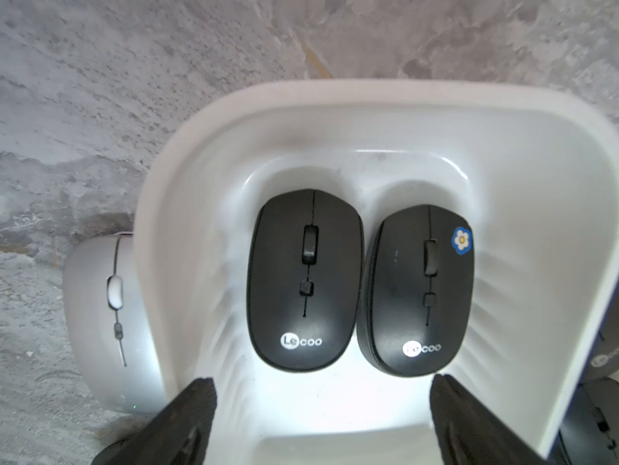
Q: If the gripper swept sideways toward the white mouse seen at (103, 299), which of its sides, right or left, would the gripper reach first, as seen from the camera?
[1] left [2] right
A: [2] right
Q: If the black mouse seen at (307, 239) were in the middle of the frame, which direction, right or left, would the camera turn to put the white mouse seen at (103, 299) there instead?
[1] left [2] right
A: [1] left
